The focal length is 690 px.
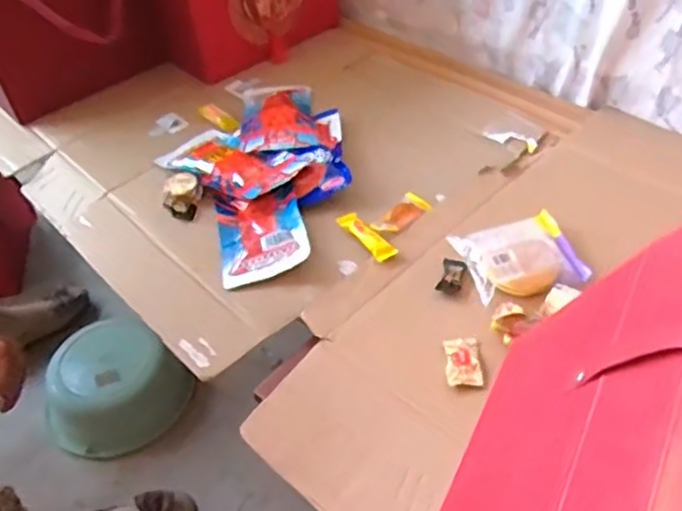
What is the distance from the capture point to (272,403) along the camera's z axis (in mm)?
638

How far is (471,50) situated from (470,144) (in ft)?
0.798

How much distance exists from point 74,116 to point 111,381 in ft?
1.393

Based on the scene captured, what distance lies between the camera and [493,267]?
0.684m

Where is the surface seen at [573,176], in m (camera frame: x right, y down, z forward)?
(0.277, -0.094, 0.808)

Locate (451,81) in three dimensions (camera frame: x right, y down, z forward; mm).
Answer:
(160, -253, 990)

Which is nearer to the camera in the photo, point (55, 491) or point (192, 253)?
point (192, 253)

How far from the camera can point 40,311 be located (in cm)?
129.9

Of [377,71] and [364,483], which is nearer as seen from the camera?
[364,483]

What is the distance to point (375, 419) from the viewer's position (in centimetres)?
61.0

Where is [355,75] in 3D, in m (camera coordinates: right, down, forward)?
(0.022, -0.265, 1.012)

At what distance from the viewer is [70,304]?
1325 mm

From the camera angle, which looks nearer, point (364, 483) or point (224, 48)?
point (364, 483)

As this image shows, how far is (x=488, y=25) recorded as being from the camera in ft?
3.214

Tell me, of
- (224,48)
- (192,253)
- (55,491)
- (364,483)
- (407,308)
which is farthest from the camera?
(55,491)

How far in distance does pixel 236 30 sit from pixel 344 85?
0.177 meters

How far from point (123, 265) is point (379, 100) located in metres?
0.409

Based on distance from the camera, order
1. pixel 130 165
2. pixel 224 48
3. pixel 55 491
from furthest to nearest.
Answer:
pixel 55 491
pixel 224 48
pixel 130 165

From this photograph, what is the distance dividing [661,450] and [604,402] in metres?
0.054

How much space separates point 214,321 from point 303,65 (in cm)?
49.8

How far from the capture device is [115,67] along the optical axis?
1.036m

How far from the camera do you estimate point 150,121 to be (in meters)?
1.006

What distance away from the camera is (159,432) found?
3.789ft
